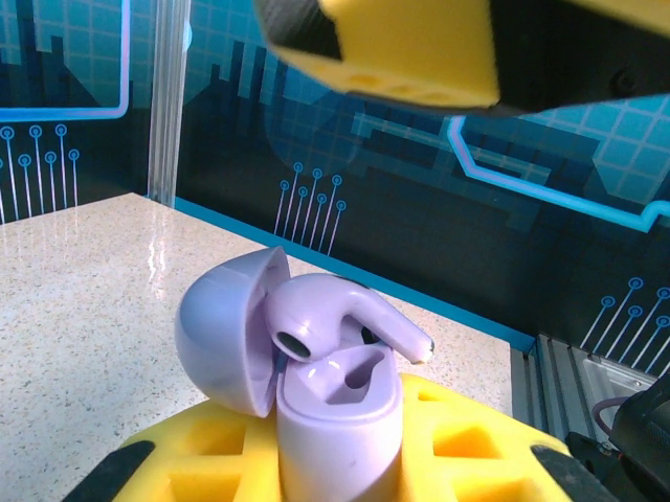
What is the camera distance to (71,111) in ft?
1.97

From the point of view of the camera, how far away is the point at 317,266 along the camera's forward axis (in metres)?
0.70

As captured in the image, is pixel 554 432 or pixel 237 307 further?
pixel 554 432

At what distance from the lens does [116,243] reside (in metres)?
0.59

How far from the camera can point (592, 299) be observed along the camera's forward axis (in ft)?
1.95

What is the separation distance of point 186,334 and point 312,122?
2.117 feet

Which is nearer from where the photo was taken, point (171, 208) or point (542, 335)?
point (542, 335)

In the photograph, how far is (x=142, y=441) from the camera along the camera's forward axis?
0.203 ft

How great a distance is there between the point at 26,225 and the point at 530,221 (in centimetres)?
72.3

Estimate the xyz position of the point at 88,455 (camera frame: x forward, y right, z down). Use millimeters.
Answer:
(304, -186, 155)

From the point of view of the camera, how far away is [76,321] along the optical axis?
1.399 feet

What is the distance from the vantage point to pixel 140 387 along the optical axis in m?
0.37

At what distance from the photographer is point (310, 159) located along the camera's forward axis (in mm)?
690

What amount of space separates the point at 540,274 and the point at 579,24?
580mm

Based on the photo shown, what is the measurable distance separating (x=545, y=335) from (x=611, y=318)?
93mm

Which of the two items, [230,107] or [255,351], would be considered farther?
[230,107]

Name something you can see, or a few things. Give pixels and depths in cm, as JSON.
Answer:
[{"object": "lilac charging case", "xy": [339, 434], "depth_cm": 5.7}]

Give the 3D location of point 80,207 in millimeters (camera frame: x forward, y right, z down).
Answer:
(659, -416, -70)
